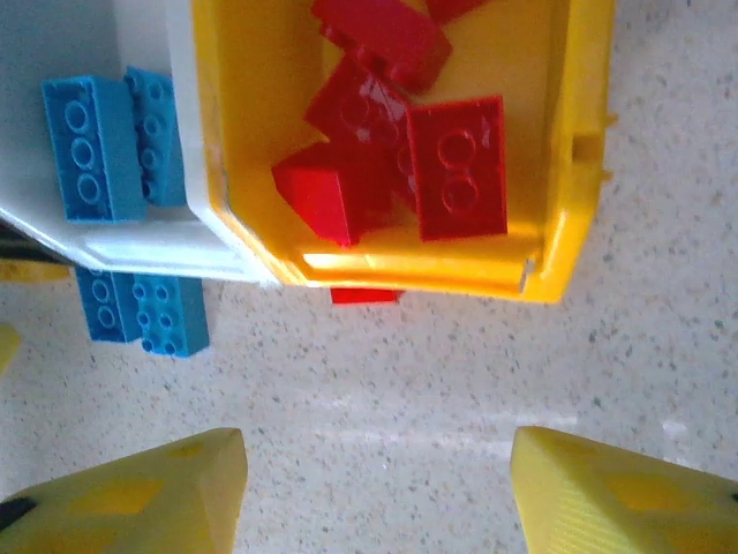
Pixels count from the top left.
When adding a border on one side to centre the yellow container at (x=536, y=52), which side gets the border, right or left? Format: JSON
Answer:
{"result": "right"}
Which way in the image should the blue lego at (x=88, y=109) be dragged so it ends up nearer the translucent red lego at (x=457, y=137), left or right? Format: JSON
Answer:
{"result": "right"}
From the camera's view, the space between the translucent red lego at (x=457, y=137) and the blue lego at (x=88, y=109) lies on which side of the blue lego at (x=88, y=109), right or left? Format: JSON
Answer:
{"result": "right"}
